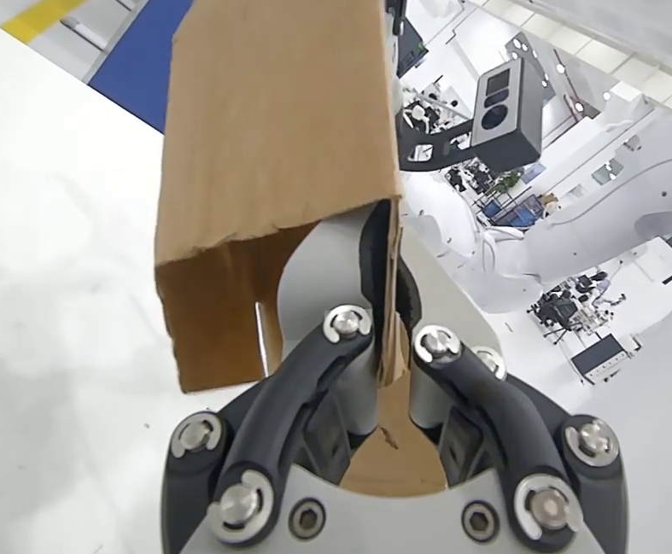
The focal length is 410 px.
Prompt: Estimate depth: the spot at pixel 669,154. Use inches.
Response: ~14.9 inches

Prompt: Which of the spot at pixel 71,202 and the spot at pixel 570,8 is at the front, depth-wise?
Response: The spot at pixel 71,202

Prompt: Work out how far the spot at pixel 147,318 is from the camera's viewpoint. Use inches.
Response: ~14.7 inches

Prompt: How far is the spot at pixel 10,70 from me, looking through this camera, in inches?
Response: ~16.5 inches

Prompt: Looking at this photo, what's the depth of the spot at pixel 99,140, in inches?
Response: ~18.0 inches

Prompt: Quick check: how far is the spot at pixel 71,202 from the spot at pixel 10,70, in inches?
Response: ~6.8 inches

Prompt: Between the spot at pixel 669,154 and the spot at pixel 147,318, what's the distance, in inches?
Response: ~21.3 inches

